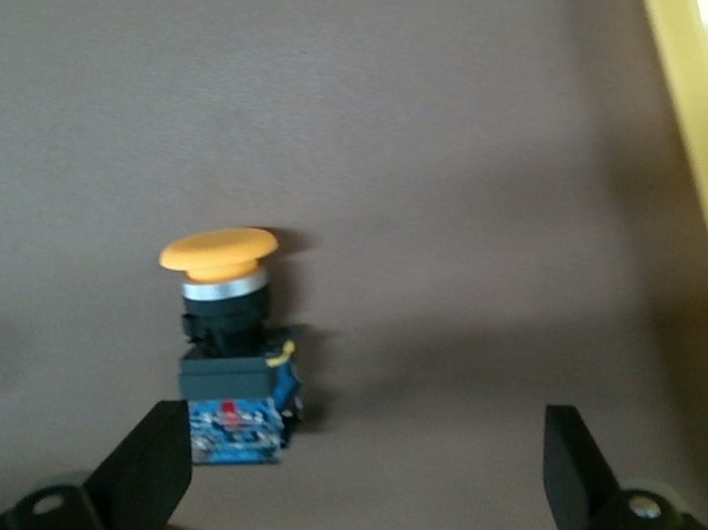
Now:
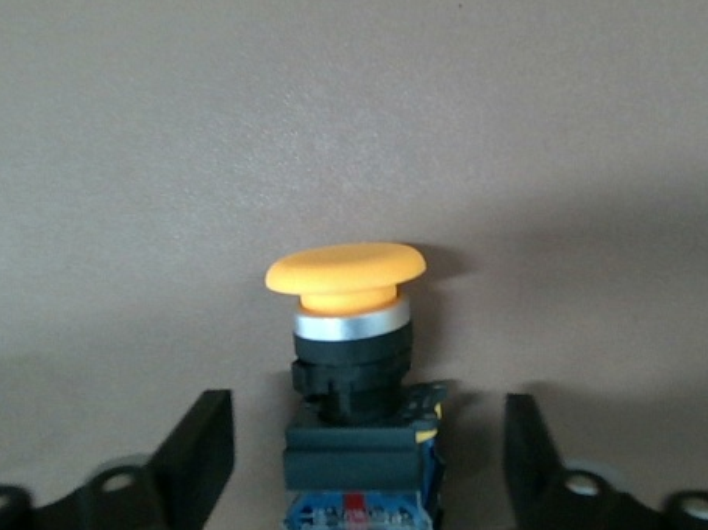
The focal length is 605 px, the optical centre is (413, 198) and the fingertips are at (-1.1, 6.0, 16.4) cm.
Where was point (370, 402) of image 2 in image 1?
[237, 340]
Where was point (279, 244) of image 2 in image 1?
[178, 228]
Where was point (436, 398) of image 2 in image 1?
[289, 337]
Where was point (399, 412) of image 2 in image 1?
[260, 347]
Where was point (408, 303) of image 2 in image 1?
[266, 272]
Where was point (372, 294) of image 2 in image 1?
[236, 267]
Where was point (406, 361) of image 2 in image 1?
[264, 312]
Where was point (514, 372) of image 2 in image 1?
[348, 318]
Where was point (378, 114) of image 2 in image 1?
[246, 132]
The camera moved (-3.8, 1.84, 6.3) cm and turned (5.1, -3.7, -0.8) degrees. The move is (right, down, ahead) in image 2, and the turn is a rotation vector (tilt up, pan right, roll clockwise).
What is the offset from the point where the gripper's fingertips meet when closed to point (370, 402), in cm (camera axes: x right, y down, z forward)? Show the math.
Same point in image 1: (237, 340)
Lens distortion: small
Without the rotation = (237, 340) rotated by (-5.1, 3.7, 0.8) degrees = (273, 393)
Shift in x = 273 - 370 = -97 px
Pixels from centre = 273 - 413 = -140 px
Depth = (focal length * move right - pixels from centre * move ahead) / shift = (605 * (-3.8) - (-140) * 6.3) / (-97) = (-2299 - (-882)) / (-97) = -1417 / (-97) = 14.6 cm
Right of the camera = (x - centre x) * depth / focal length = (370 - 413) * 14.6 / 605 = -1.0 cm
Down from the camera = (y - centre y) * depth / focal length = (402 - 198) * 14.6 / 605 = 4.9 cm
Offset = (right, down, depth) - fingertips = (-1.0, 4.9, 14.6) - (-1.1, 6.0, 16.4) = (0.1, -1.1, -1.8) cm
Would closing now pinch that exact spot? maybe
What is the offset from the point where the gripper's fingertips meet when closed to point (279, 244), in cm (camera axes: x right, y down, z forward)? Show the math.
Same point in image 1: (178, 228)
Lens distortion: small
Without the rotation = (178, 228) rotated by (-5.1, 3.7, 0.8) degrees = (219, 278)
Shift in x = 219 - 279 = -60 px
Pixels from centre = 219 - 413 = -194 px
Depth = (focal length * move right - pixels from centre * move ahead) / shift = (605 * (-3.8) - (-194) * 6.3) / (-60) = (-2299 - (-1222.2)) / (-60) = -1076.8 / (-60) = 17.9 cm
Right of the camera = (x - centre x) * depth / focal length = (279 - 413) * 17.9 / 605 = -4.0 cm
Down from the camera = (y - centre y) * depth / focal length = (244 - 198) * 17.9 / 605 = 1.4 cm
Offset = (right, down, depth) - fingertips = (-4.0, 1.4, 17.9) - (-1.1, 6.0, 16.4) = (-2.9, -4.6, 1.5) cm
Would closing now pinch that exact spot? no
